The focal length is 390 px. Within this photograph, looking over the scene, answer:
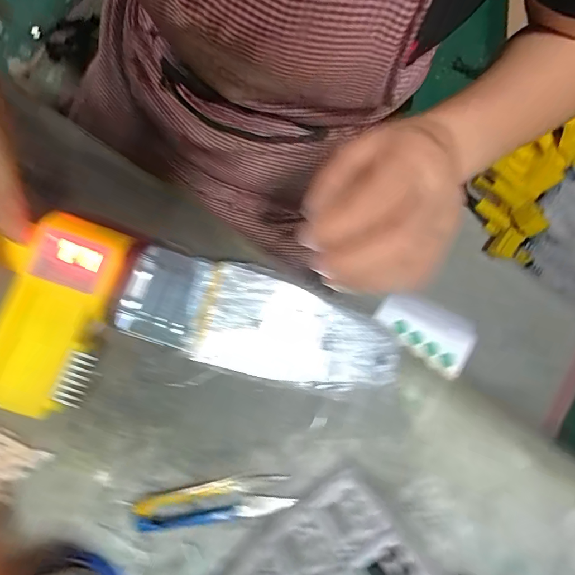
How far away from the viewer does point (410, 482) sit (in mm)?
265

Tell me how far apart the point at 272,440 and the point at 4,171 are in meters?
0.22

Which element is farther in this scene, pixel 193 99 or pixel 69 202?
pixel 193 99

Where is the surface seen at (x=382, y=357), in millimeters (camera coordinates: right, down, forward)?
(63, 47, 263)

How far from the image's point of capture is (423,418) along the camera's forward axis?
27.4 centimetres

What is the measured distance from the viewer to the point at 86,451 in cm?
25.6

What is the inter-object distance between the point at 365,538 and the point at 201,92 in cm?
39.4

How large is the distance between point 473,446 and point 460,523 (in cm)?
4.9

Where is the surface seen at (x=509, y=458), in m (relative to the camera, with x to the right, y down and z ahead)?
(0.150, 0.115, 0.273)

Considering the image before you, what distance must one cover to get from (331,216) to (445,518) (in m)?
0.22

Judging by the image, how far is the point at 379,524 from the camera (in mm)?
226

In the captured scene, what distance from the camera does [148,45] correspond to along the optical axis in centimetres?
38.7

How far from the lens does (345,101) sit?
28.9 cm

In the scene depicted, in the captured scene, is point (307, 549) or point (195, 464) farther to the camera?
point (195, 464)

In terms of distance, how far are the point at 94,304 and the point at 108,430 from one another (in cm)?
9.1

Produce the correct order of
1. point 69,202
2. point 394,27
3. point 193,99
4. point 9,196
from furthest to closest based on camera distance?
point 193,99
point 69,202
point 394,27
point 9,196

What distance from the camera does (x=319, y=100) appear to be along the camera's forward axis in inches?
11.44

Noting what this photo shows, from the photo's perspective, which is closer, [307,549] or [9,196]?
[9,196]

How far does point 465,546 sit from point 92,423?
257 millimetres

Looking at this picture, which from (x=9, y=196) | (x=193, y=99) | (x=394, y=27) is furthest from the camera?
(x=193, y=99)

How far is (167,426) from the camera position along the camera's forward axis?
0.853 ft

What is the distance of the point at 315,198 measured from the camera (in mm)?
207

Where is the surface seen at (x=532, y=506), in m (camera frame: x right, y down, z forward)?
(0.161, 0.144, 0.267)
